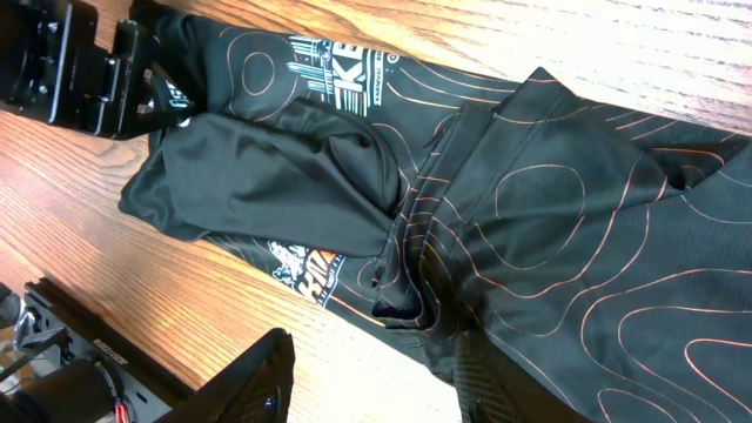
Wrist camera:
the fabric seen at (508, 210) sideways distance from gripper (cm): right 7.3
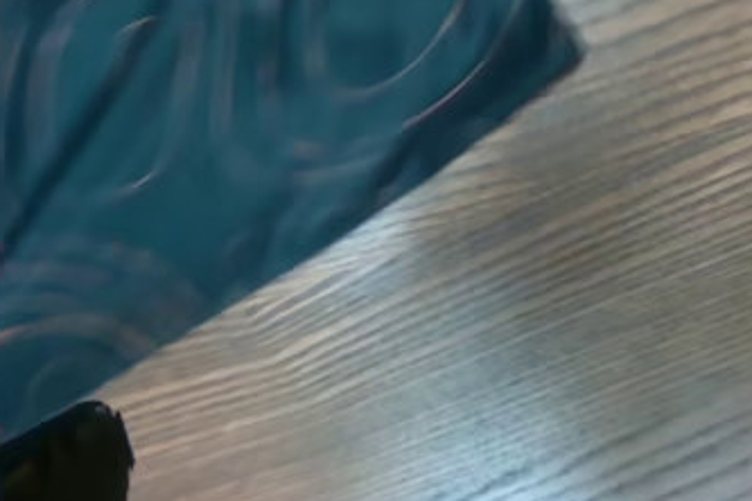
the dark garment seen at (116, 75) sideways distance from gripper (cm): left 12.5
